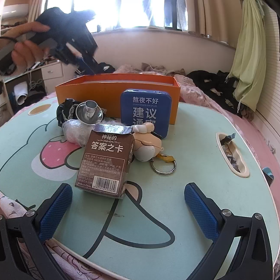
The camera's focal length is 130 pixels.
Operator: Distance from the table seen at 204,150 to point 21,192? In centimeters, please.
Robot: Around 25 centimeters.
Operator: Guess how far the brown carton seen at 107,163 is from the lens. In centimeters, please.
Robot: 11 centimeters from the camera.
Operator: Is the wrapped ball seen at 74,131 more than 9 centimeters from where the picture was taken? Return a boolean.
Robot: True
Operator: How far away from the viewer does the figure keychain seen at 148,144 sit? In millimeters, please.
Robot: It's roughly 139 millimeters from the lens.
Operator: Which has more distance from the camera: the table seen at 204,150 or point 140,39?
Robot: Point 140,39.
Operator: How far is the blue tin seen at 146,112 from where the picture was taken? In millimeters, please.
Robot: Somewhere near 175 millimeters.
